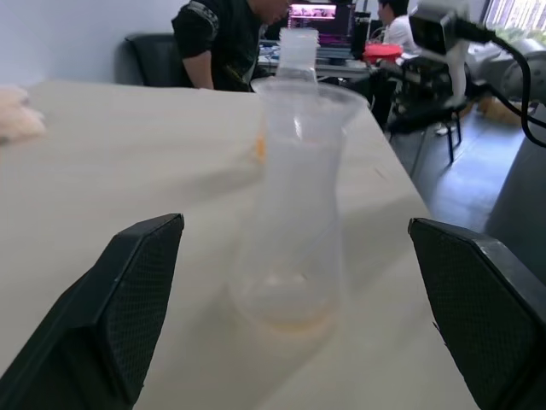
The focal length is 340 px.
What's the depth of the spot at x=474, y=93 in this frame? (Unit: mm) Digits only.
372

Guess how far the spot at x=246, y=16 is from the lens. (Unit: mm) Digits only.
961

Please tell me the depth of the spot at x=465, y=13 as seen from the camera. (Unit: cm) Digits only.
29.2

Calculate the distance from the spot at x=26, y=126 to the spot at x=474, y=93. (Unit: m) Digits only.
0.560

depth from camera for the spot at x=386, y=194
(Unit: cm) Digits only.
36.8

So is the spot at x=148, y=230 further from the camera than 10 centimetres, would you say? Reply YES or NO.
NO

